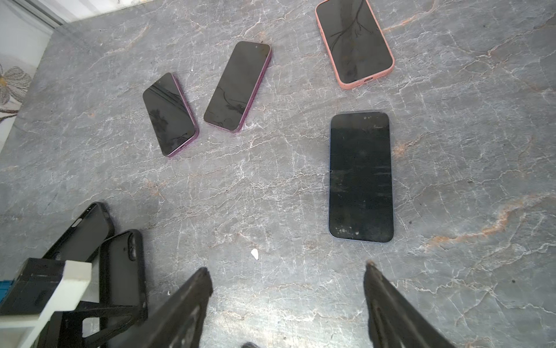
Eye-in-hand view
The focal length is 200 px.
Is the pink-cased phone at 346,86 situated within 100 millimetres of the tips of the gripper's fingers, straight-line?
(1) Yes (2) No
2

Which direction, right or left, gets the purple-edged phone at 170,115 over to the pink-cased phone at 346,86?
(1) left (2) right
2

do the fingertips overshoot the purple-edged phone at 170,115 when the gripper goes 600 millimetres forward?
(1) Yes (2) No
1

